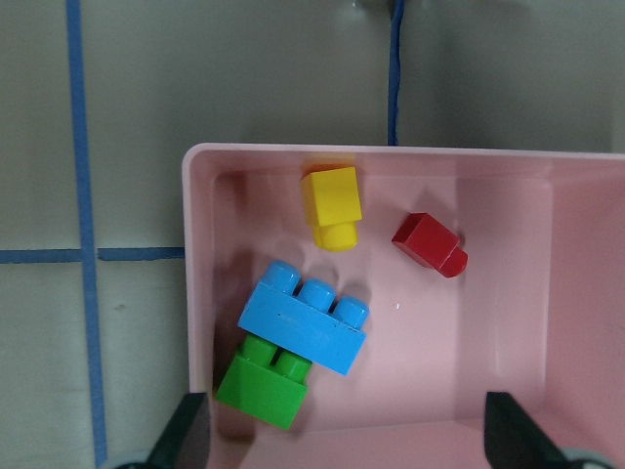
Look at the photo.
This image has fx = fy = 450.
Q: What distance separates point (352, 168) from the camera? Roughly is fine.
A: 0.32 m
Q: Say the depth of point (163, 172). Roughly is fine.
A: 0.35 m
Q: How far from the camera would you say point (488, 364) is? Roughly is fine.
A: 0.41 m
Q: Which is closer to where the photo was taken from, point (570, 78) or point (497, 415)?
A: point (497, 415)
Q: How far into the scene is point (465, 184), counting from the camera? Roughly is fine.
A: 0.39 m
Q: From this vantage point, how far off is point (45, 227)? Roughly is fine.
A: 0.34 m
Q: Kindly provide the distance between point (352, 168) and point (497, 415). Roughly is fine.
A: 0.21 m
